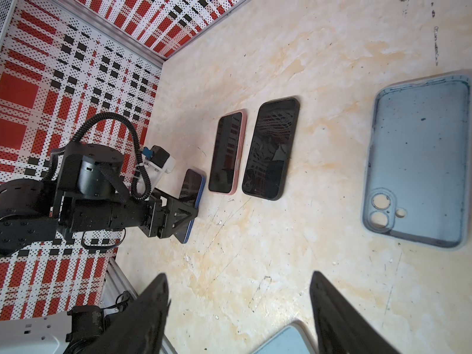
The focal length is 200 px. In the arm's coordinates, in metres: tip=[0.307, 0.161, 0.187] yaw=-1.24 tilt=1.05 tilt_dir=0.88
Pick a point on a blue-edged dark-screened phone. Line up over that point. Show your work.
Blue-edged dark-screened phone: at (194, 180)
Spot straight below the gripper: (344, 267)
Offset right in the picture: about -0.273 m
Offset up in the picture: about 0.159 m
Picture right, in the arm's axes = (cos(yaw), sin(yaw)) = (cos(-1.24), sin(-1.24)) = (0.325, -0.946)
Picture up, in the arm's axes = (-sin(yaw), cos(yaw)) = (0.946, 0.325)
Move = offset right * picture right + offset up * picture up = -0.273 * (0.325, -0.946) + 0.159 * (0.946, 0.325) = (0.062, 0.310) m
Goal = tip + move = (0.307, 0.161) + (0.062, 0.310) = (0.369, 0.471) m
Distance to move = sqrt(0.062^2 + 0.310^2) = 0.316 m
Lined up before the move (within 0.02 m)? 0.316 >= 0.02, so no
